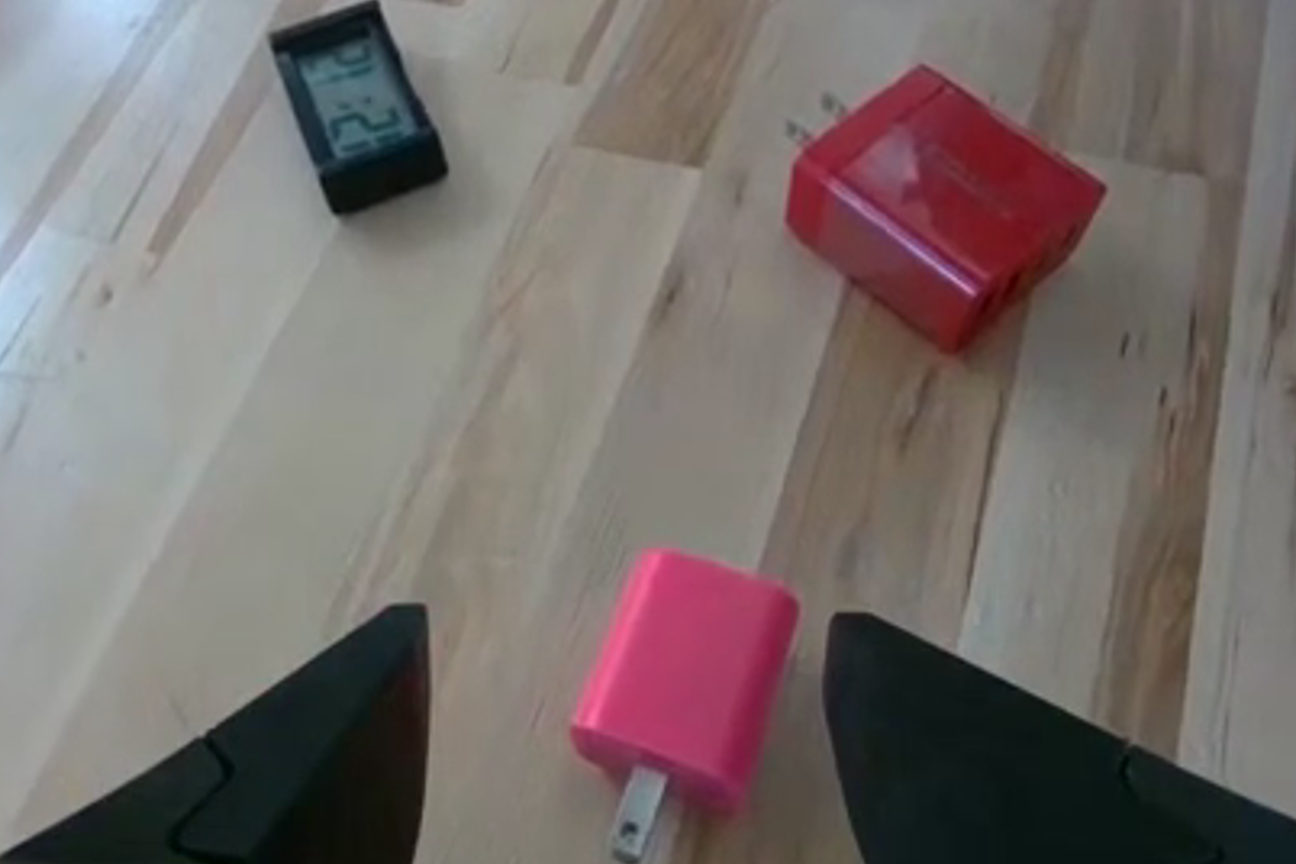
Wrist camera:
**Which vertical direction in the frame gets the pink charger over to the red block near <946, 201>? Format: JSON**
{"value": "up"}

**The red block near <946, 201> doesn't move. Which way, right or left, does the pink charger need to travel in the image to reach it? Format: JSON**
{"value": "right"}

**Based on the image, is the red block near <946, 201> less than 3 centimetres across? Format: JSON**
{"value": false}

